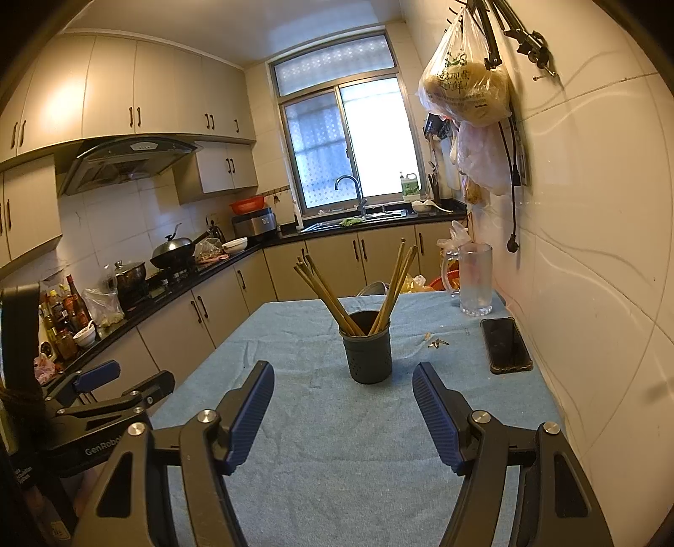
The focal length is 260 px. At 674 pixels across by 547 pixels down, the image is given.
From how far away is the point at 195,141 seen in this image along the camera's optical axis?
1405 millimetres

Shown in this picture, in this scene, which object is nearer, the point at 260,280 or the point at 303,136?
the point at 260,280

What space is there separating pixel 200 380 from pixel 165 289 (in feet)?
2.955

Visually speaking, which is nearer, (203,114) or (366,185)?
(203,114)

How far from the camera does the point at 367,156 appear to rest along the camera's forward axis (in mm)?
1979

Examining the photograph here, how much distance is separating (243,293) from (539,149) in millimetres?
1666

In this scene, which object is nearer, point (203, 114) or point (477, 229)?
point (477, 229)

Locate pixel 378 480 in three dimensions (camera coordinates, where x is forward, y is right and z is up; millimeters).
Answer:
(247, 44, -216)

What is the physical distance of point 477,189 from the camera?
974 mm

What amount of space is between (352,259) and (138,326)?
1.321 metres

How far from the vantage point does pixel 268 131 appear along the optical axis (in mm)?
1958

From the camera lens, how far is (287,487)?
25.2cm

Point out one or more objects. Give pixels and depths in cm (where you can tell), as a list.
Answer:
- bagged loaf [464, 84]
- frosted glass mug [475, 279]
- black phone [504, 345]: 39.9 cm

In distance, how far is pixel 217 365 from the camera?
1.755 ft

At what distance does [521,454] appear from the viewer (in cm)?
6.4

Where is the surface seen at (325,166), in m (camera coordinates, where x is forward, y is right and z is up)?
(2.135, -0.141, 1.180)

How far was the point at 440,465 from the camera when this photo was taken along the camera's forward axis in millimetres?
246

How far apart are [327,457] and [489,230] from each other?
105.6 centimetres
